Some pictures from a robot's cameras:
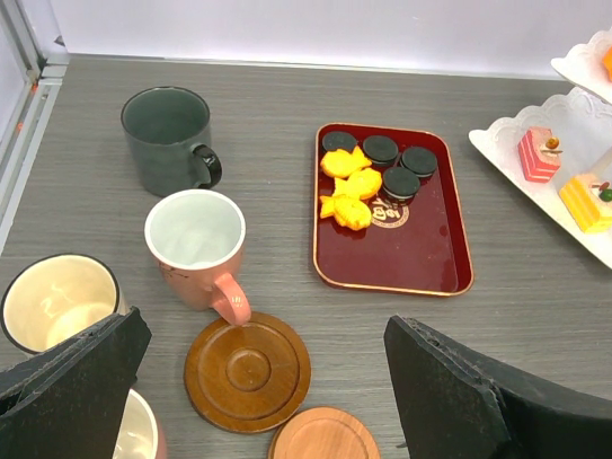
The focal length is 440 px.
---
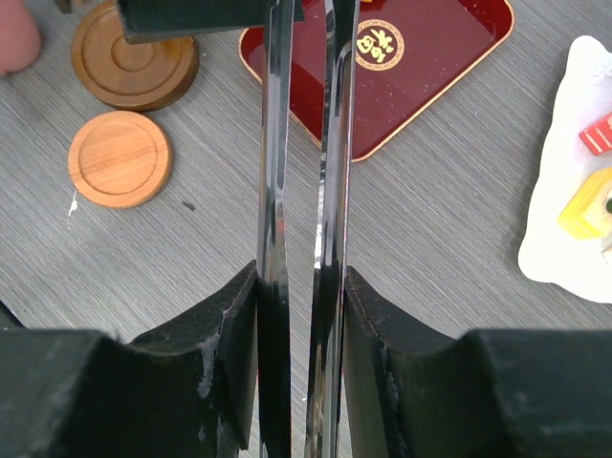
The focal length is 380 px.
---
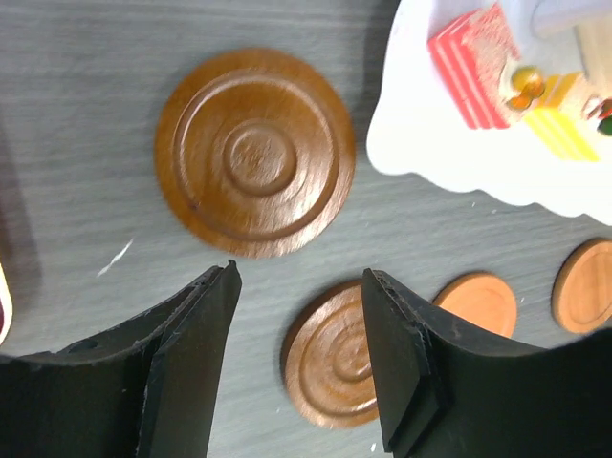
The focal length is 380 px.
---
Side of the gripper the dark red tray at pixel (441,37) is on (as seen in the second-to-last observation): right
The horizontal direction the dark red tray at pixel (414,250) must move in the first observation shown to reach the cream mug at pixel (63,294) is left.
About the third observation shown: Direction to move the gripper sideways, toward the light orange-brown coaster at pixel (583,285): right.
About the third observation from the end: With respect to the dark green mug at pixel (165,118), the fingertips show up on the right side of the frame.
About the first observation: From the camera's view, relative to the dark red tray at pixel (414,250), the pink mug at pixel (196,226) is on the left.
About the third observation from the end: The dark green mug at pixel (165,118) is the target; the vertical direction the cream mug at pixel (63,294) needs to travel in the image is up.
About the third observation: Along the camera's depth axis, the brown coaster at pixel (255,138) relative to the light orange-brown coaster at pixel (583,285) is closer.
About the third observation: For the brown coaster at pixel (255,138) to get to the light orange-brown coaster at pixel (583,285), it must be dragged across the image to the right.
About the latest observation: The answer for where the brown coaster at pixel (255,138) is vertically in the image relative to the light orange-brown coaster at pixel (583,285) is up.
